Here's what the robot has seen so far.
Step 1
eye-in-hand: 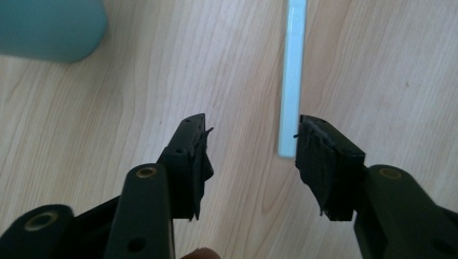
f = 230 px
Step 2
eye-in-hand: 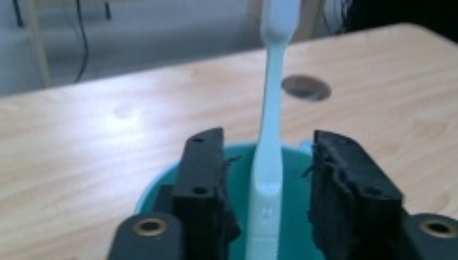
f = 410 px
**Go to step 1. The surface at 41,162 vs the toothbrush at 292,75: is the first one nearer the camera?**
No.

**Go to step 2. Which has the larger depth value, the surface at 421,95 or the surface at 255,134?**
surface at 421,95

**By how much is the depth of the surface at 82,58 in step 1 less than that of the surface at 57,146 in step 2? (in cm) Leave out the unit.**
11.5

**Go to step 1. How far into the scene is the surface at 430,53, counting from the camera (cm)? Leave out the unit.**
15.5

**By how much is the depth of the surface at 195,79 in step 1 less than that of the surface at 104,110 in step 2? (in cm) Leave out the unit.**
16.3

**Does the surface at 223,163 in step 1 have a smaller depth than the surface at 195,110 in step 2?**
Yes.

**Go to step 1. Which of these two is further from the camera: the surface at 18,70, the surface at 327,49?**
surface at 18,70

